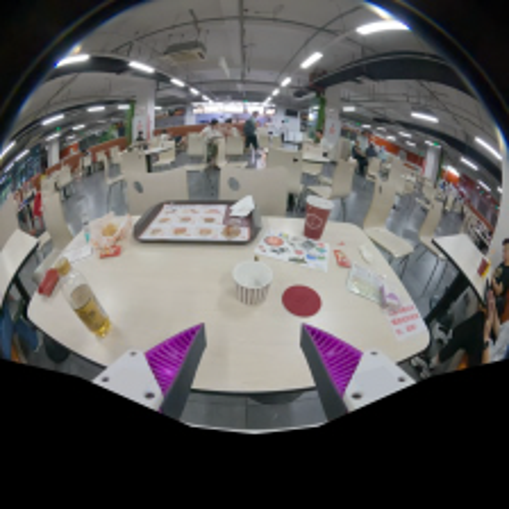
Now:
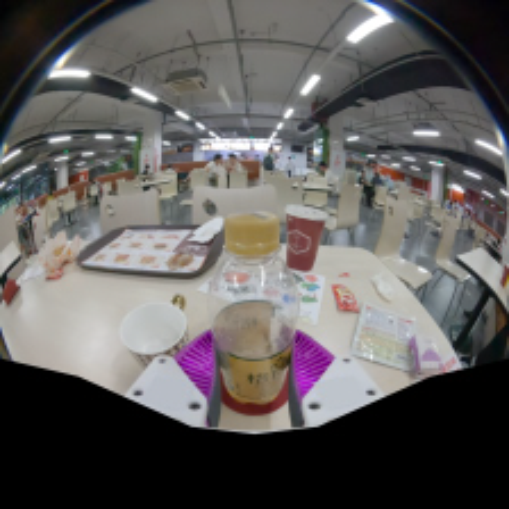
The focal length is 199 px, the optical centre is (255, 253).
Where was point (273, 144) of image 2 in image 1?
[267, 107]
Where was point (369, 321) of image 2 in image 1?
[356, 273]
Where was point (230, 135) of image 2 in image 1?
[224, 98]
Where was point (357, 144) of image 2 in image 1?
[353, 114]
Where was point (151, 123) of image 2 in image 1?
[144, 91]
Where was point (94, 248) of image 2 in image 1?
[145, 224]
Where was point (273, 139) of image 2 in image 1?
[267, 103]
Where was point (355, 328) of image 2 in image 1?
[348, 276]
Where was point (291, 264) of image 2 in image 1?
[307, 234]
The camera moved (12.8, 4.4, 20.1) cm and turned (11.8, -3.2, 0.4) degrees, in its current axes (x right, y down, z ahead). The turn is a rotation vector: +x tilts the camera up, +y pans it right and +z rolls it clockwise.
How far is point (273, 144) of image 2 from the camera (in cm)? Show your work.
Same point in image 1: (267, 107)
Lens distortion: too large to triangulate
Estimated depth ≈ 696.2 cm
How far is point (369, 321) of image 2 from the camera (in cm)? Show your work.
Same point in image 1: (356, 273)
Lens distortion: too large to triangulate
Estimated depth ≈ 26.8 cm
